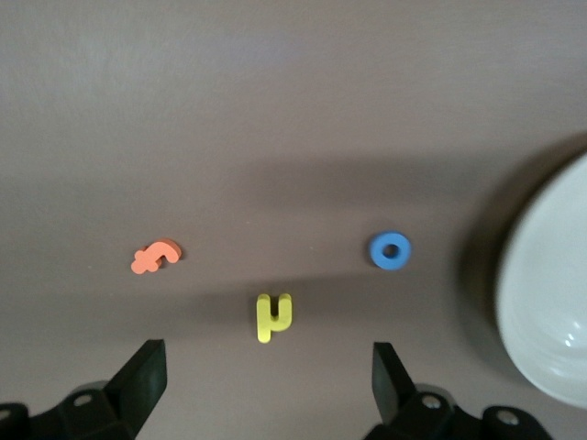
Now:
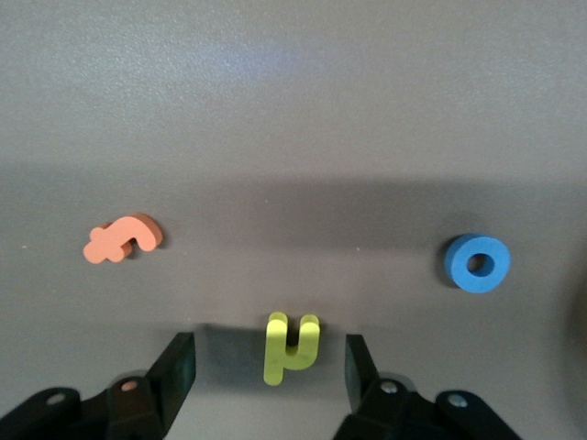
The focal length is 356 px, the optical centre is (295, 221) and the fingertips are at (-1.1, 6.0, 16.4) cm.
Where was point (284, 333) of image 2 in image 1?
[269, 307]
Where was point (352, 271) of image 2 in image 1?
[309, 262]
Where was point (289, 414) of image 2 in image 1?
[278, 361]
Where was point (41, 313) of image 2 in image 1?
[104, 310]
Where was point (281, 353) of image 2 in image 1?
[267, 320]
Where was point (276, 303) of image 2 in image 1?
[261, 288]
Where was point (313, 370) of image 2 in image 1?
[290, 330]
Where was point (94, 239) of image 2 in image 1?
[137, 258]
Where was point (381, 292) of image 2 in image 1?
[329, 274]
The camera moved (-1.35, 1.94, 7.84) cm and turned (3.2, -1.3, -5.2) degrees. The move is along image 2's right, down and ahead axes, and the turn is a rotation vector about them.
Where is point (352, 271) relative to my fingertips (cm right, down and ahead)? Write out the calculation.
Match in image 1: (309, 262)
Lens distortion: small
With the camera's turn undone = (309, 262) rotated by (-3.2, 1.3, 5.2) degrees = (313, 284)
Shift in x = 313 - 352 = -39 px
Pixels from centre = 313 - 295 = 18 px
Depth = (focal length × move right - pixels from centre × move ahead) / shift = (356 × (-1.35) - 18 × 7.84) / (-39) = (-480.6 - 141.12) / (-39) = -621.72 / (-39) = 15.9 cm
Right of the camera = (x - centre x) × depth / focal length = (352 - 295) × 15.9 / 356 = 2.5 cm
Down from the camera = (y - centre y) × depth / focal length = (271 - 221) × 15.9 / 356 = 2.2 cm
From the fingertips = (right, down, depth) - fingertips = (2.5, 2.2, 15.9) - (-1.1, 6.0, 16.4) = (3.6, -3.8, -0.5) cm
Would closing now pinch that exact spot? no
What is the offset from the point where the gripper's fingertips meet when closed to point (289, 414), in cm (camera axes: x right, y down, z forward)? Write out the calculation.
Match in image 1: (278, 361)
Lens distortion: small
With the camera's turn undone = (278, 361) rotated by (-3.2, 1.3, 5.2) degrees = (272, 382)
Shift in y = 382 - 414 = -32 px
Pixels from centre = 382 - 221 = 161 px
Depth = (focal length × move down - pixels from centre × move ahead) / shift = (356 × 1.94 - 161 × 7.84) / (-32) = (690.64 - 1262.24) / (-32) = -571.6 / (-32) = 17.9 cm
Right of the camera ≈ -0.3 cm
Down from the camera ≈ 9.9 cm
From the fingertips = (right, down, depth) - fingertips = (-0.3, 9.9, 17.9) - (-1.1, 6.0, 16.4) = (0.8, 3.9, 1.5) cm
Would closing now pinch that exact spot? no
